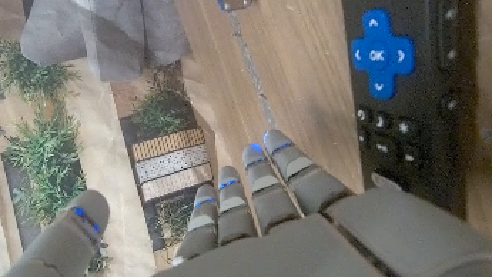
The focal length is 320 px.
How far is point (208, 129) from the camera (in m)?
0.557
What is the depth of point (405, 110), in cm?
11.0
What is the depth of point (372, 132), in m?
0.130
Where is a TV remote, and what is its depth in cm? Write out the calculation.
Location: (410, 73)
Edges: (350, 62), (459, 52)
Span in the image = sqrt((459 - 350)^2 + (62 - 52)^2) = 109 px
Actual span ≈ 3.7 cm
Distance from the camera = focal length * actual span / span in the image = 320 * 3.7 / 109 = 10.9 cm
